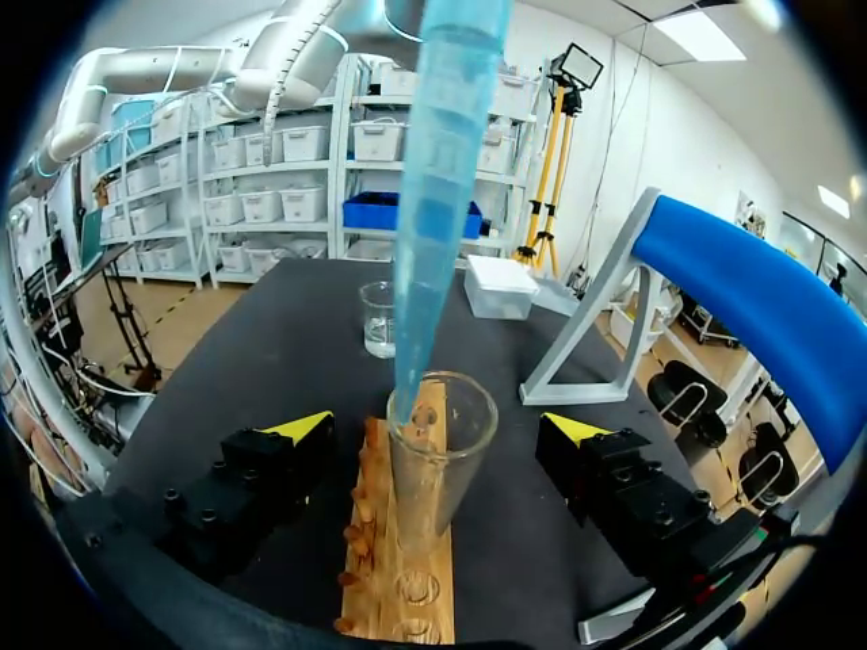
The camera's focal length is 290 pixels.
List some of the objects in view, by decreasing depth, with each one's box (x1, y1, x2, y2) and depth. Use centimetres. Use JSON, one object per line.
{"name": "white storage bin", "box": [611, 305, 662, 355], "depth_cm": 184.4}
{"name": "white storage bin", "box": [218, 245, 249, 274], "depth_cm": 179.0}
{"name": "white storage bin", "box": [279, 186, 325, 222], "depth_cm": 160.7}
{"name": "white storage bin", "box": [240, 191, 282, 223], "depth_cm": 158.1}
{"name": "blue plastic bin", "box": [343, 192, 482, 238], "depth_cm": 157.2}
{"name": "white storage bin", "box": [205, 195, 244, 226], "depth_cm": 153.0}
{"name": "white storage bin", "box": [477, 129, 515, 175], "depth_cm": 143.3}
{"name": "white storage bin", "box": [280, 126, 328, 162], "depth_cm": 141.3}
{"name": "white storage bin", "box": [213, 138, 247, 171], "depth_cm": 137.1}
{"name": "white storage bin", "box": [244, 133, 283, 167], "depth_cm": 136.4}
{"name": "white storage bin", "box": [352, 118, 405, 161], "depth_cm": 135.7}
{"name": "white storage bin", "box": [490, 74, 538, 119], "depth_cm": 126.5}
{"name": "white storage bin", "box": [381, 62, 419, 96], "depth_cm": 120.1}
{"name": "white storage bin", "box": [465, 256, 538, 320], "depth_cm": 45.6}
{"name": "glass beaker", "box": [359, 282, 396, 359], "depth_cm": 36.2}

